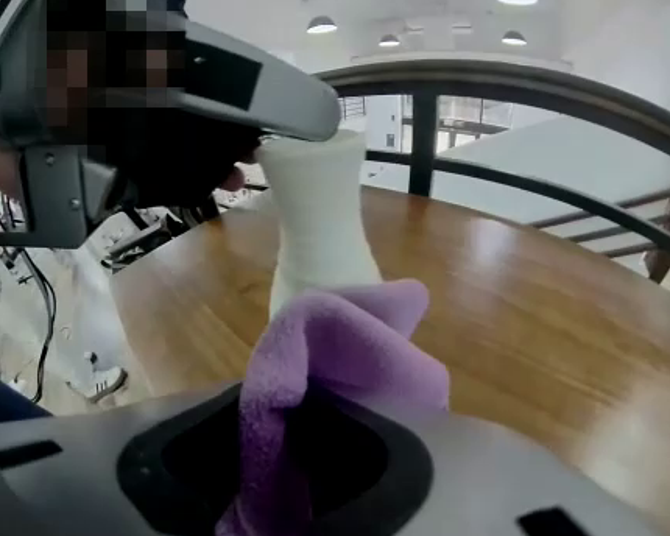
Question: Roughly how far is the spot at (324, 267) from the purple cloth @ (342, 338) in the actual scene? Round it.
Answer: 7 centimeters

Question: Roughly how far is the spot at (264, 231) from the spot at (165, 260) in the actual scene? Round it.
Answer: 21 centimeters

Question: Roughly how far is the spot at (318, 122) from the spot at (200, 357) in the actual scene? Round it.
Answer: 27 centimeters

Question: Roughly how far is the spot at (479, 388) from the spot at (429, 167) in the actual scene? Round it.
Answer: 52 centimeters

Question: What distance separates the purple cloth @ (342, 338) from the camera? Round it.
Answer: 10 centimeters

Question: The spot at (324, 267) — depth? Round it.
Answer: 16 centimeters

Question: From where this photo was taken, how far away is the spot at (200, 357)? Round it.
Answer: 23 centimeters

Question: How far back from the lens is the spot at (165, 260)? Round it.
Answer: 39 centimeters

